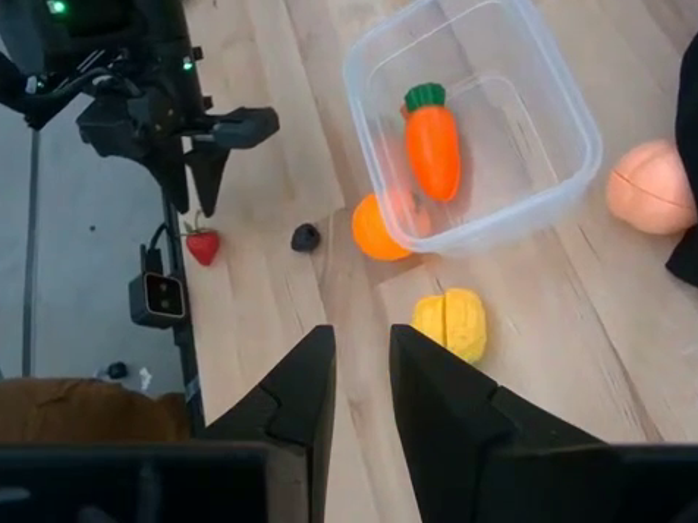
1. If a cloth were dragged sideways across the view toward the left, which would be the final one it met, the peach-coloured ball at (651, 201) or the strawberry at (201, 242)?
the strawberry
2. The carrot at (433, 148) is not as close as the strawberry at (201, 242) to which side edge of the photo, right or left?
left
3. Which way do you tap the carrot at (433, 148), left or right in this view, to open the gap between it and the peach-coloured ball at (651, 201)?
left
